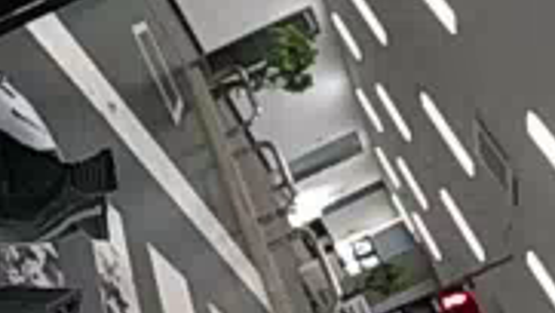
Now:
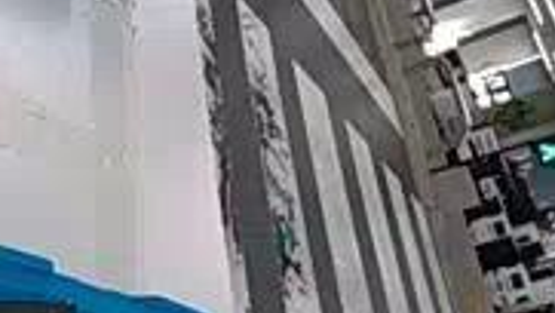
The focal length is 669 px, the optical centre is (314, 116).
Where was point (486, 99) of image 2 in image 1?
[354, 266]
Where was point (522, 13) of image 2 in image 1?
[380, 179]
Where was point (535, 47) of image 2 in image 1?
[395, 210]
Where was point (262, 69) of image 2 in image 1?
[113, 257]
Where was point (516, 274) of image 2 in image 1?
out of view
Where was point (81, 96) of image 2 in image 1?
out of view
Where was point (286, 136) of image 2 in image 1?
out of view
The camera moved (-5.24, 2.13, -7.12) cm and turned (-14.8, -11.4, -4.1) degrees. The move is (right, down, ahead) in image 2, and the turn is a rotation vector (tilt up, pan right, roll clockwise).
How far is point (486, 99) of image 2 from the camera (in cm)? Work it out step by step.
In image 1: (354, 266)
Lens distortion: small
Without the rotation = (354, 266) rotated by (14.8, 11.4, 4.1) degrees = (484, 100)
Shift in x = 484 - 486 = -2 px, too small to triangulate
Estimated depth ≈ 848.7 cm
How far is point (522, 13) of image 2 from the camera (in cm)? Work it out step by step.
In image 1: (380, 179)
Lens distortion: small
Without the rotation = (380, 179) rotated by (14.8, 11.4, 4.1) degrees = (522, 13)
Shift in x = 522 - 522 = 0 px, too small to triangulate
Estimated depth ≈ 836.6 cm
